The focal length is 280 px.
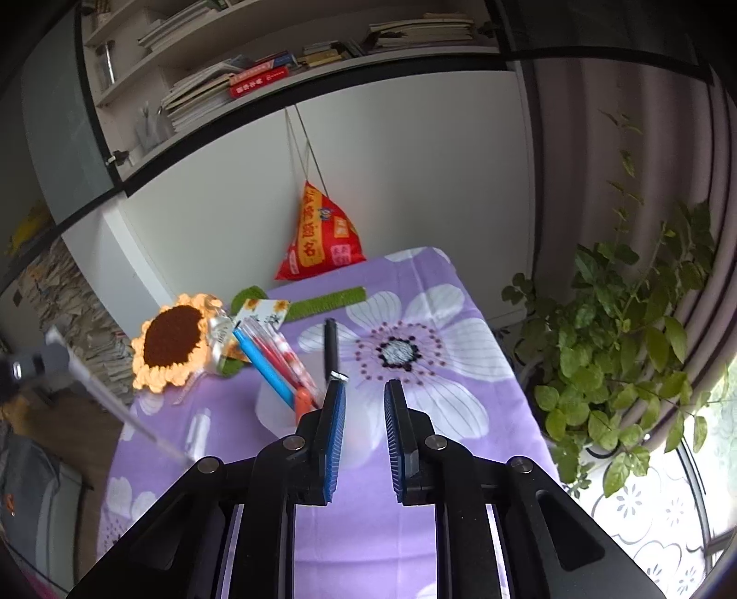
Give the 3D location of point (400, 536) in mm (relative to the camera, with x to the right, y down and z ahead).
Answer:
(27, 174, 173)

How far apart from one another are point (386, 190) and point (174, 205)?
1.693ft

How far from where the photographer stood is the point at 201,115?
460 millimetres

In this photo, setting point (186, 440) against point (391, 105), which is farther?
point (391, 105)

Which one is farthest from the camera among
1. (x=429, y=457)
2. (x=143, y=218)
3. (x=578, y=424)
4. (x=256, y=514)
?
(x=143, y=218)

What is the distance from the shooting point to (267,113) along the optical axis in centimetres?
46.0

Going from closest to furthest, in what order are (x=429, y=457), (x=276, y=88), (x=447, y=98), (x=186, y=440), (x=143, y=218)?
(x=429, y=457), (x=186, y=440), (x=276, y=88), (x=447, y=98), (x=143, y=218)

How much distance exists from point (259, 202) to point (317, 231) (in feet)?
0.637

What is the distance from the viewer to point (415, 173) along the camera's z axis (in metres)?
0.579

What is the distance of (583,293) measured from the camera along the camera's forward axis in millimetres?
363

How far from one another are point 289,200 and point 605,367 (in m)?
0.716

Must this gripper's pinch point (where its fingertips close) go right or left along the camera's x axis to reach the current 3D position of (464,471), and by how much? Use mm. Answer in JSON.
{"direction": "right", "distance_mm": 25}

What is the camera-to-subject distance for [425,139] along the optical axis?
1.730ft

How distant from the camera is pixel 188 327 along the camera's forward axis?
38.0 cm

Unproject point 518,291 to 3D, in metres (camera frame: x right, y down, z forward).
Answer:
(0.322, -0.049, 0.536)

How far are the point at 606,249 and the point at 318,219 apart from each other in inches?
19.69

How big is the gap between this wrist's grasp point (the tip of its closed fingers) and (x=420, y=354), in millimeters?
188

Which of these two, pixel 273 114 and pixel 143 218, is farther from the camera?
pixel 143 218

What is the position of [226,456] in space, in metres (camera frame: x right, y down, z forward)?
(-0.157, 0.160, 0.263)

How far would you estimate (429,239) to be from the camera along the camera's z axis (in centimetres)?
69.1

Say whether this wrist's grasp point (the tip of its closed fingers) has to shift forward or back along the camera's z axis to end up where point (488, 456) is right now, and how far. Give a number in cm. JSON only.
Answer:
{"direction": "forward", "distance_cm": 7.4}

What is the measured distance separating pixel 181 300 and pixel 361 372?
37.9 centimetres

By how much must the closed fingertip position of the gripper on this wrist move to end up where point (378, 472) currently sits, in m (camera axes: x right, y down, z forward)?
(0.010, 0.101, 0.093)

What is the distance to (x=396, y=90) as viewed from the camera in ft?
1.481

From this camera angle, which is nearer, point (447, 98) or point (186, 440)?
point (186, 440)

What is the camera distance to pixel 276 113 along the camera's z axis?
1.500 ft

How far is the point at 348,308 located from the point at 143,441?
38.5 centimetres
